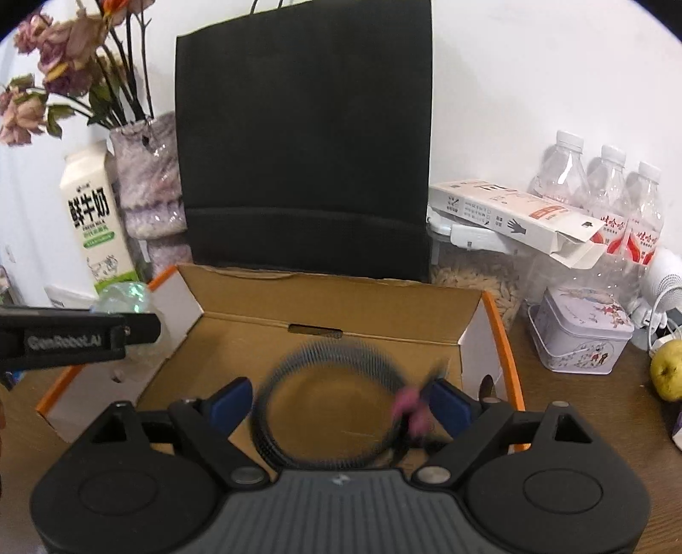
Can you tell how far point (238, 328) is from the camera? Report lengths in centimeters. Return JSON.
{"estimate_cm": 33.2}
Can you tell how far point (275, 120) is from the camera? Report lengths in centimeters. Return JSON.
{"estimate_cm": 23.0}
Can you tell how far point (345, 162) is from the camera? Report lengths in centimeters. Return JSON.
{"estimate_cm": 23.6}
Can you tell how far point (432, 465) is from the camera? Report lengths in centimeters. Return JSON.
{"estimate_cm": 6.0}
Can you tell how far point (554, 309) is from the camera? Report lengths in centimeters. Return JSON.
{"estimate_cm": 26.2}
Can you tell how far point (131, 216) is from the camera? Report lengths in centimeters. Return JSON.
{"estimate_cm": 31.0}
